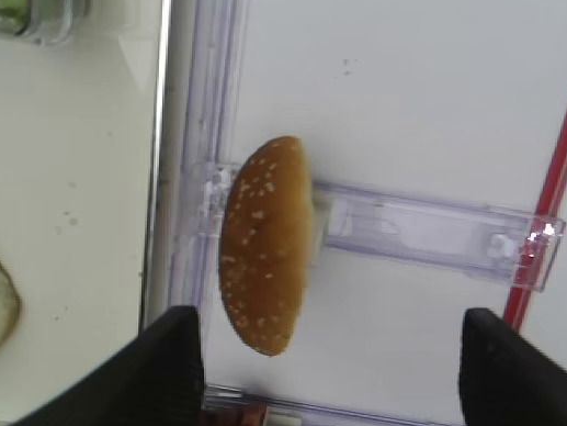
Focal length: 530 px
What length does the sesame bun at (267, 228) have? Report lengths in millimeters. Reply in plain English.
The length of the sesame bun at (267, 228) is about 83 millimeters.
